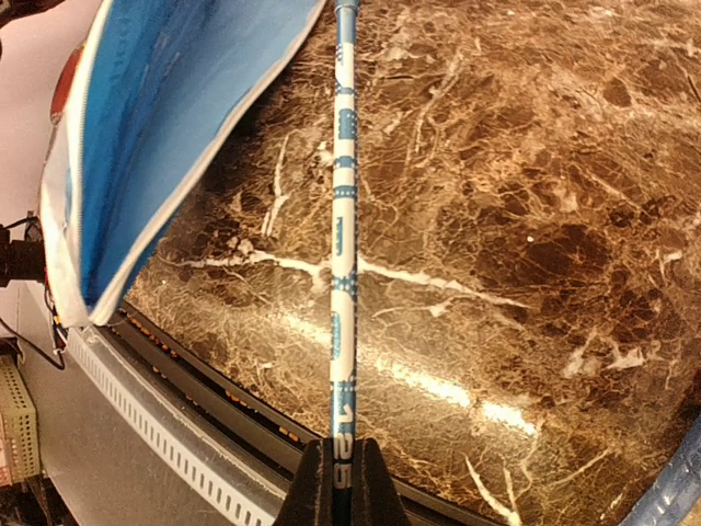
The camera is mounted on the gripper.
### If I'm looking through this camera, how far away is the black rail located at (x=197, y=385)? Say it as you would aloud.
Twenty-eight centimetres.

### which is nearer, point (x=629, y=501) or point (x=297, y=172)
Point (x=629, y=501).

### Is point (x=308, y=244) nearer to the point the photo was taken from than point (x=439, y=214)?
Nope.

### point (x=618, y=315) or point (x=69, y=104) nearer to camera
Point (x=618, y=315).

### How far away does point (x=563, y=205) sit from the point where this was shot? Say it as you would aloud.
Sixteen centimetres.

